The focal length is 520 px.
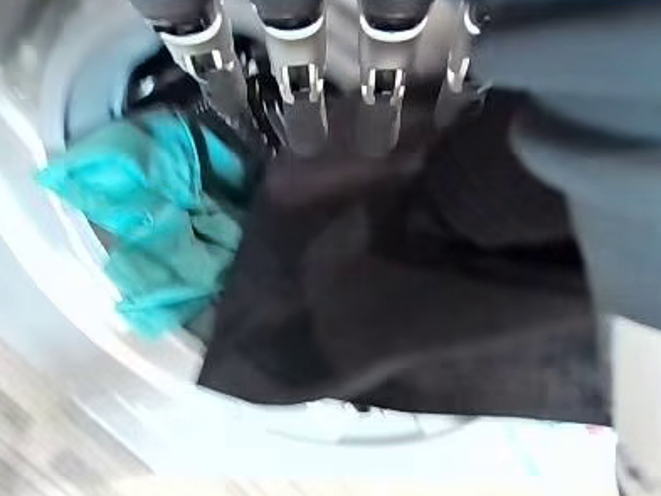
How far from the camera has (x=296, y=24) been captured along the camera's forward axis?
0.12m

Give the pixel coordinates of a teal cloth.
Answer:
(148, 226)

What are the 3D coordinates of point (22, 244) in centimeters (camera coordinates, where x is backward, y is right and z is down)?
(-45.6, -26.1, -0.2)

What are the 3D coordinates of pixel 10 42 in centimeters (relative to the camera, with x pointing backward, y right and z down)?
(-30.9, -18.1, -11.6)

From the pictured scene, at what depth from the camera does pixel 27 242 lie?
45.4cm

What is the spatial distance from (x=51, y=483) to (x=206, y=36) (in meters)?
0.62

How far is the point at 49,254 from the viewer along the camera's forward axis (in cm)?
45.7

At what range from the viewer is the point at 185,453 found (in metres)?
0.60

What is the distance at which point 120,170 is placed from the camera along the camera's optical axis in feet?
1.36

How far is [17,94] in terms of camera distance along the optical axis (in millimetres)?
374

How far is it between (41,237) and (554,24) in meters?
0.47

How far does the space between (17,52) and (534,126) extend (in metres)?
0.34

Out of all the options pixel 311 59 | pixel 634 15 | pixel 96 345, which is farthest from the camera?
pixel 96 345

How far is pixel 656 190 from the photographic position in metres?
0.07

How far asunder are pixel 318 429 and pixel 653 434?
407 millimetres

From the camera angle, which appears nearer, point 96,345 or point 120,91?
point 120,91

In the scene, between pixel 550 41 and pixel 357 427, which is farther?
pixel 357 427

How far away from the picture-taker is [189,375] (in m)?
0.49
